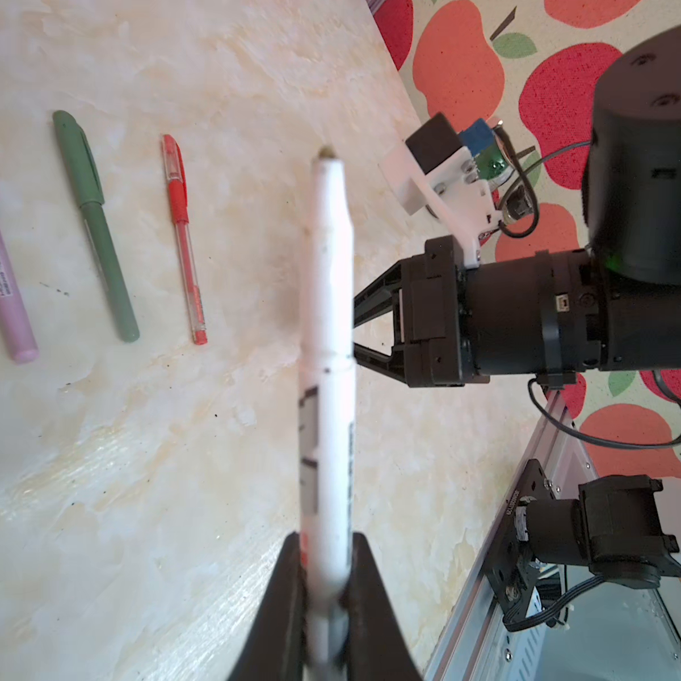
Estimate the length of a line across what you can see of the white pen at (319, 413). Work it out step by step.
Real size ~ 1.0 cm
Edge pixels: (298, 413), (355, 413)
Size in the image = 355 - 298 = 57 px
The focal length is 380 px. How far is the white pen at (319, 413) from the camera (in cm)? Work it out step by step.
Depth = focal length * real size / size in the image = 380 * 1.0 / 57 = 6.7 cm
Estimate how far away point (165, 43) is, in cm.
32.2
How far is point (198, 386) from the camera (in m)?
0.250
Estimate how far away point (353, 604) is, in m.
0.071
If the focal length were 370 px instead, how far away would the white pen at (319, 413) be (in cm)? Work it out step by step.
Depth = focal length * real size / size in the image = 370 * 1.0 / 57 = 6.5 cm
